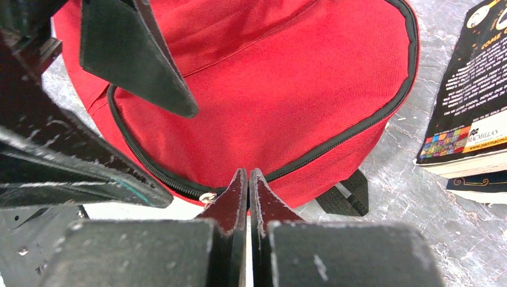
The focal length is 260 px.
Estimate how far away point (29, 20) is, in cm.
9.7
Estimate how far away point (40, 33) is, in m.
0.11
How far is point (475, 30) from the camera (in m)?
0.27
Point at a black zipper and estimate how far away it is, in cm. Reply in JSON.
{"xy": [191, 189], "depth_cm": 17.5}
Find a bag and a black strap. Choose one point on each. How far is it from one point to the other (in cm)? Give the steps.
Bag: at (298, 67), depth ≈ 24.2 cm
Black strap: at (344, 200), depth ≈ 26.7 cm
Difference in the image plane ≈ 14.0 cm
Depth difference = 26.7 - 24.2 = 2.5 cm
Total distance = √(difference in the image plane² + depth difference²) = √(14.0² + 2.5²) = 14.2 cm
